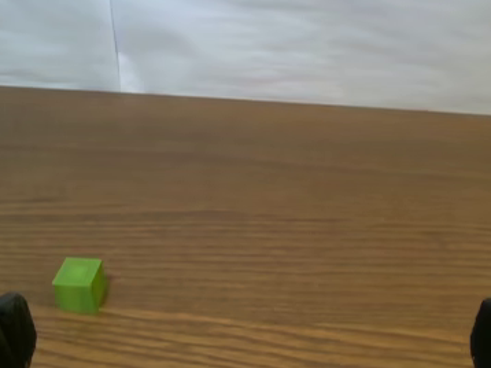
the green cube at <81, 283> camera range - 30.2 centimeters
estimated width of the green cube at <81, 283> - 3.8 centimeters
